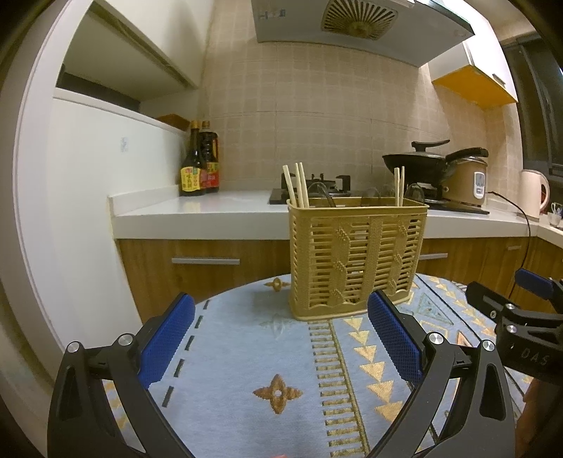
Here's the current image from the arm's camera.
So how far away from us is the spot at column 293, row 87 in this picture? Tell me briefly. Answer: Roughly 31.7 in from the viewpoint.
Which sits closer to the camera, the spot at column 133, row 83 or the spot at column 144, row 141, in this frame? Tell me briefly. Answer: The spot at column 144, row 141 sits closer.
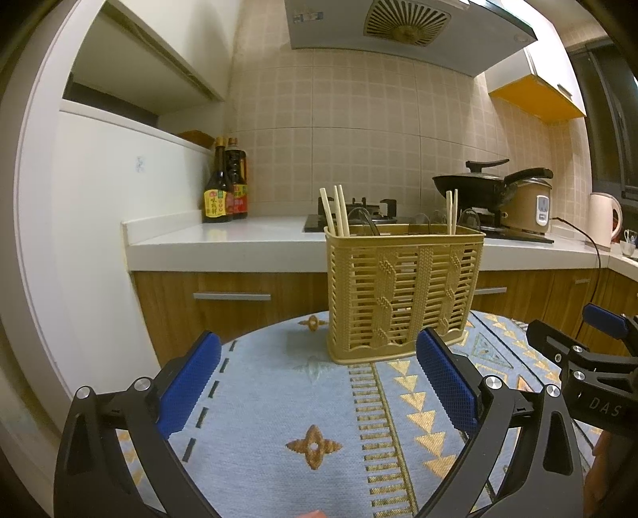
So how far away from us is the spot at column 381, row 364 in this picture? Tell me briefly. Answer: Roughly 9.9 in from the viewpoint.
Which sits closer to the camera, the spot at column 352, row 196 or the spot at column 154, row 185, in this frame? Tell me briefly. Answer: The spot at column 154, row 185 sits closer.
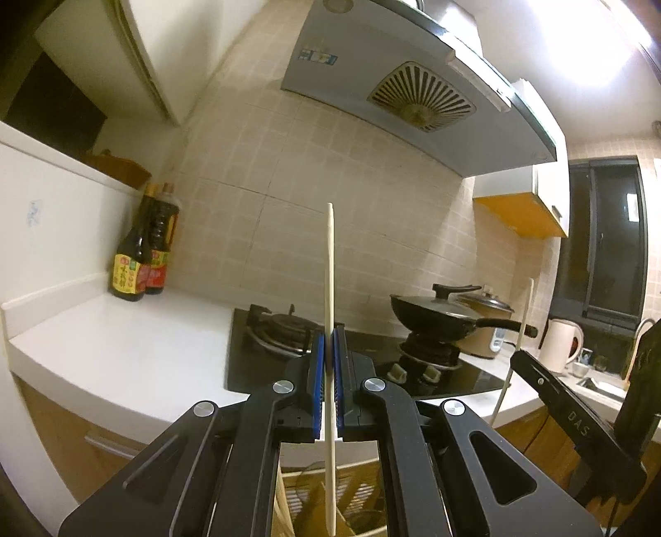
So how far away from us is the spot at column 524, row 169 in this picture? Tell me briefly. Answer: Roughly 29.8 in from the viewpoint.
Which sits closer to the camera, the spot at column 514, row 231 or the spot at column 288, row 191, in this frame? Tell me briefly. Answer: The spot at column 288, row 191 sits closer.
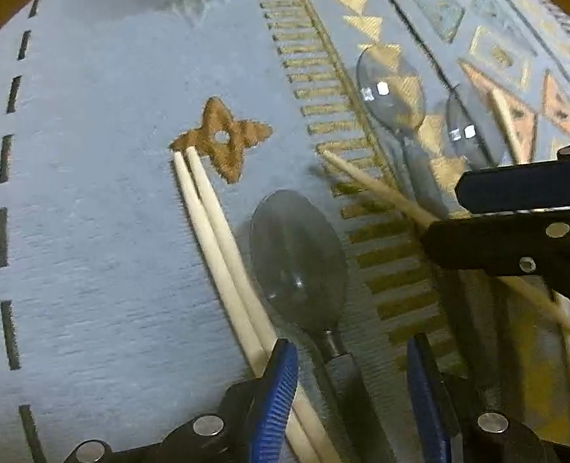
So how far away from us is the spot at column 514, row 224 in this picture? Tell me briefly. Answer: Roughly 4.1 in from the viewpoint.
